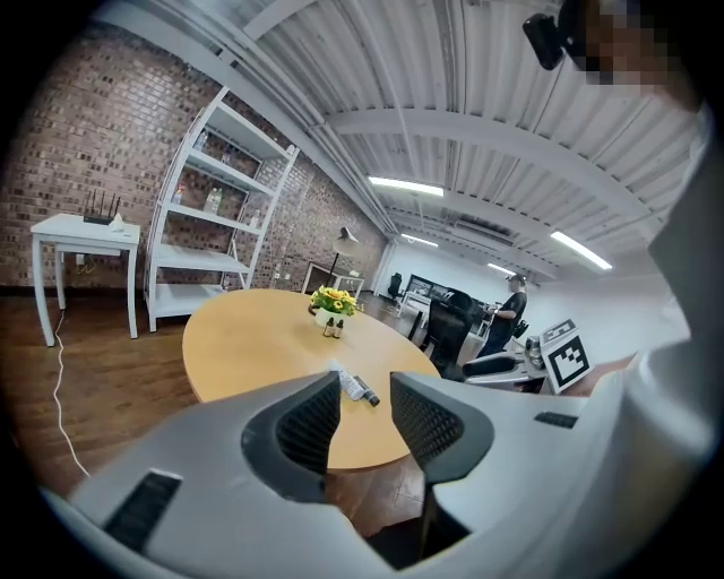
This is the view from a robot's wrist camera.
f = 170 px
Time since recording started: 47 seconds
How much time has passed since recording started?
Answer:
47 seconds have passed since recording started.
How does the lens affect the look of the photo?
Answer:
The wide fisheye lens makes straight lines look curved and leaves the corners dark.
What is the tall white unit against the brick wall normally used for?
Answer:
It is normally used for storing or displaying things on its shelves.
Tell me the distance from the viewpoint to the person at pixel (510, 305). I need it in meters.
Answer:
Around 1.93 m
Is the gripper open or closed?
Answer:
The gripper is open, with a gap between its two fingers.
